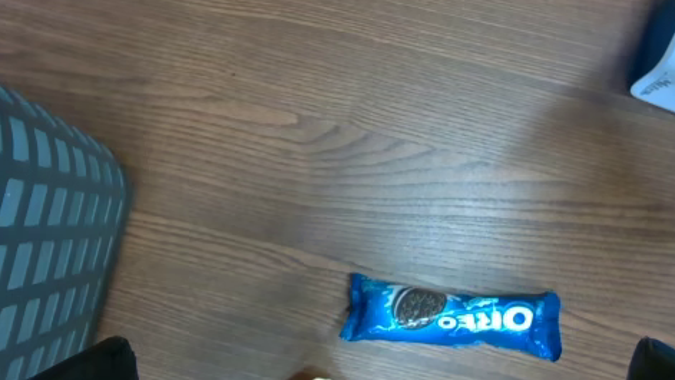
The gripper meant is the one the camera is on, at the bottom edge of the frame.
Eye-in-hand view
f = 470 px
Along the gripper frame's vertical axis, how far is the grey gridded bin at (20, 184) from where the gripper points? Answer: Down 2.5 centimeters
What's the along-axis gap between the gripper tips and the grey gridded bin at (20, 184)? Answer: 14.6 centimeters
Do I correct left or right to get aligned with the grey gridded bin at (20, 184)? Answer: Left
